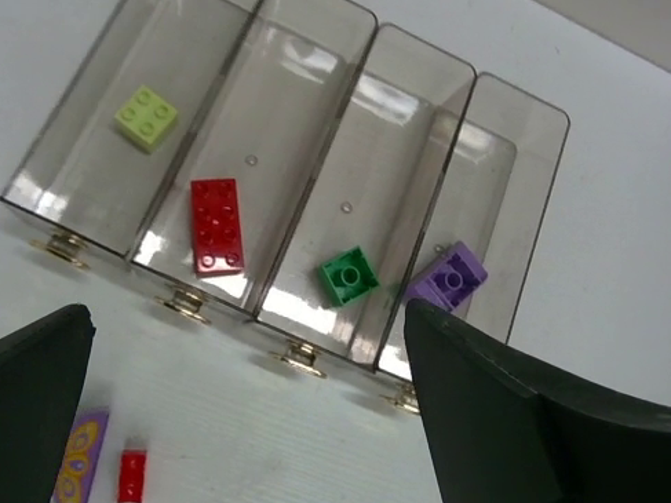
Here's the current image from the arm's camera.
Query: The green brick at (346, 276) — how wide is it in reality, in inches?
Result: 1.4 in
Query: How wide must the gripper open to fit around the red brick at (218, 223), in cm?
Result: 3.4 cm
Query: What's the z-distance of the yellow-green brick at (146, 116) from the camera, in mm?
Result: 371 mm
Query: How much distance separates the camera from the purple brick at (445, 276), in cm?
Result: 38.8 cm
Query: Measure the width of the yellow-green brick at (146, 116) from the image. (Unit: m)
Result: 0.035 m
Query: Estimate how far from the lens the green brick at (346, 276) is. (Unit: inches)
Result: 15.2 in
